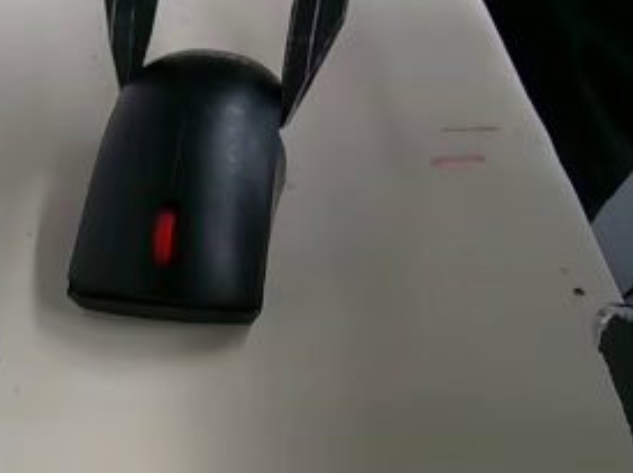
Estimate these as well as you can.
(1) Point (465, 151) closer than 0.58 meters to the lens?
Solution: yes
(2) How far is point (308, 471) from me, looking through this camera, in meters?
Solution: 0.232 meters
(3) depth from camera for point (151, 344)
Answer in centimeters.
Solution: 26.2 centimeters
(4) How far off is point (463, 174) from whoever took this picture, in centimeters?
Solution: 33.1 centimeters
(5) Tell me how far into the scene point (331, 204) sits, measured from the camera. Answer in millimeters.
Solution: 315 millimeters
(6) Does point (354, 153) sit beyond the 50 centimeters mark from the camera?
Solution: no
